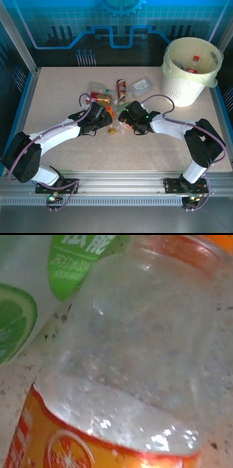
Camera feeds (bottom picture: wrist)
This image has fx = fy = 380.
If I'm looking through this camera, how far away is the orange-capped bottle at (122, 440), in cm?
9.2 centimetres

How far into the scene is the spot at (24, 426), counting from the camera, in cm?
10.4 centimetres

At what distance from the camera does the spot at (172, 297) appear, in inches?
4.1 inches

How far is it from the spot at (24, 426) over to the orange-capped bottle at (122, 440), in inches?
1.1 inches

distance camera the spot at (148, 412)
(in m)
0.097 metres

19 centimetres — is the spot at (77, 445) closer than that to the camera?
Yes

